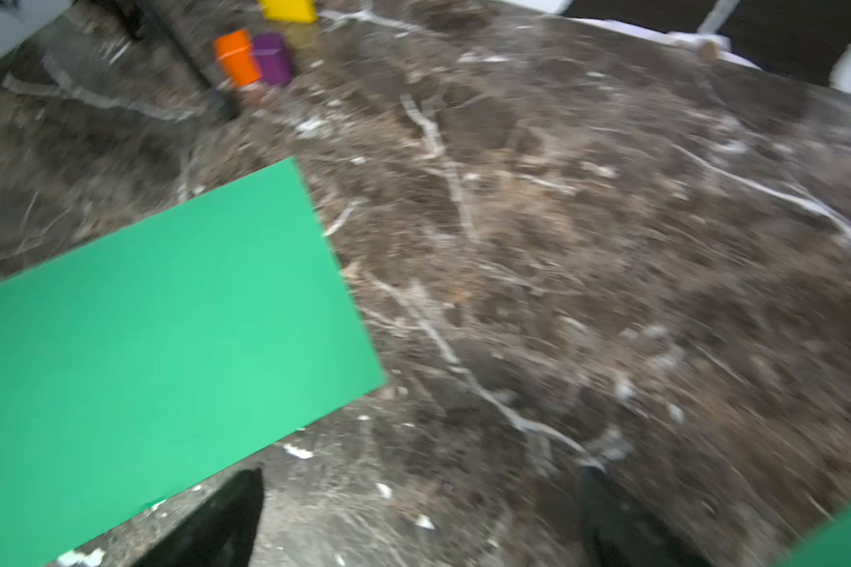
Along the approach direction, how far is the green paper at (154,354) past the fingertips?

0.121 m

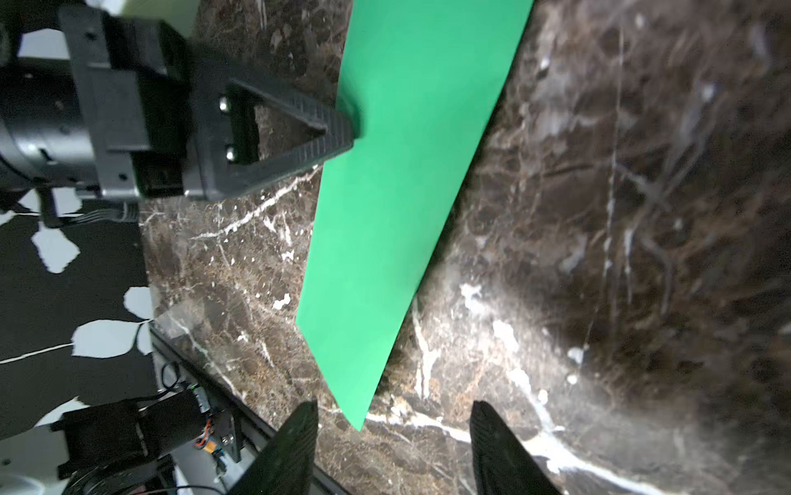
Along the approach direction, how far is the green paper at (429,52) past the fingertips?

0.099 m

